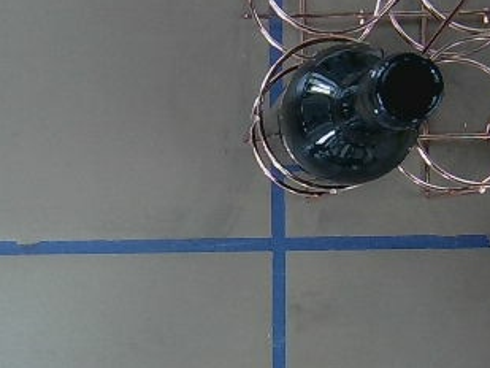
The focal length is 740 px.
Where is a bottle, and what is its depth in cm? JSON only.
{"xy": [379, 105], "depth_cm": 28.0}
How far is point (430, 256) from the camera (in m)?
0.54
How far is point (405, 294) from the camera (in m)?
0.54
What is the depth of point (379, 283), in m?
0.54
